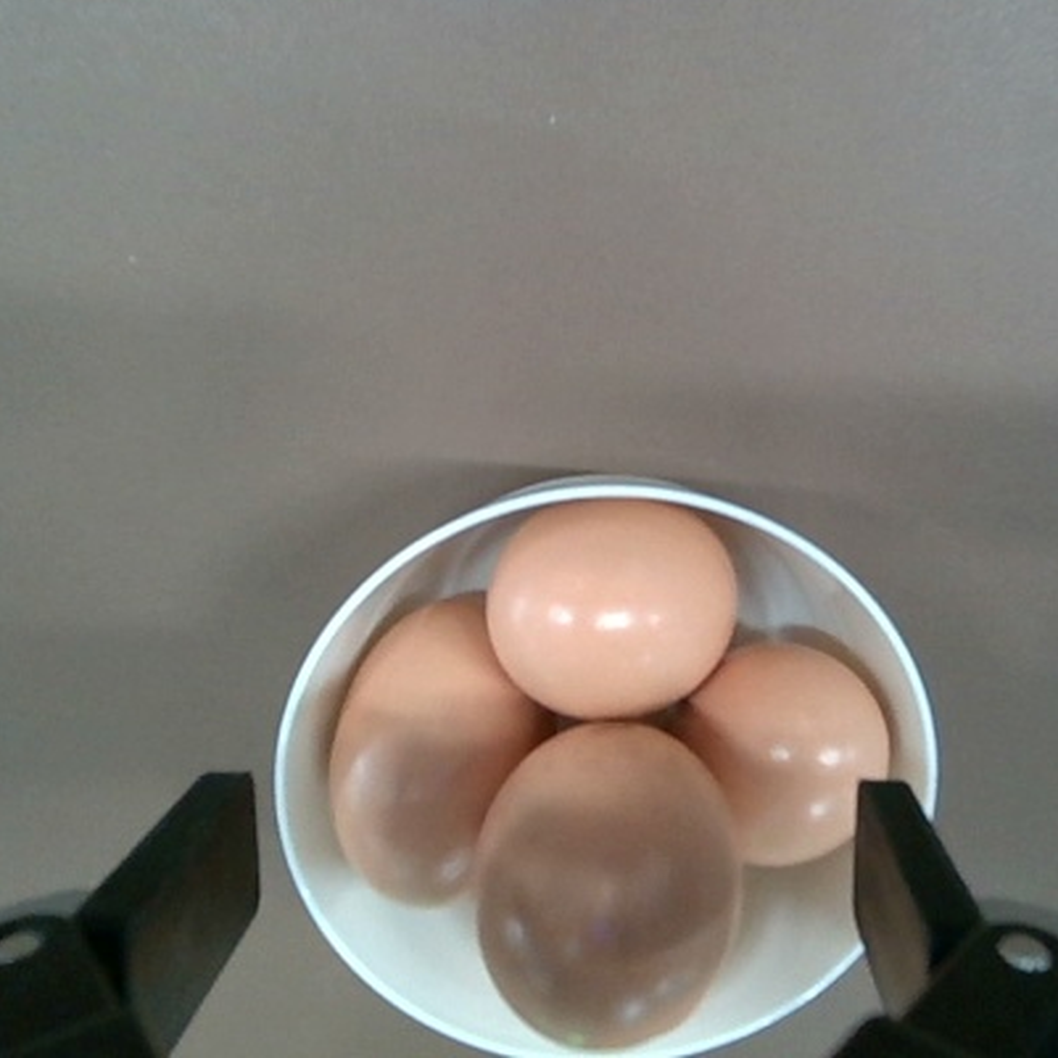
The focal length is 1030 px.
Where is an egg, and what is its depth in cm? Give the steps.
Position in the image: (610, 871)
Endpoints: (478, 885), (740, 885)
Apparent span = 740 - 478 = 262 px
Physical span ≈ 4.2 cm
Depth = focal length · physical span / apparent span = 1030 · 4.2 / 262 = 16.5 cm
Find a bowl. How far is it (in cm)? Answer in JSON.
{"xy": [418, 959], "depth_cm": 19.5}
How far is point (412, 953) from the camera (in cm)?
19.5
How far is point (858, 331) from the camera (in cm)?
21.0
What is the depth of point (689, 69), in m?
0.196
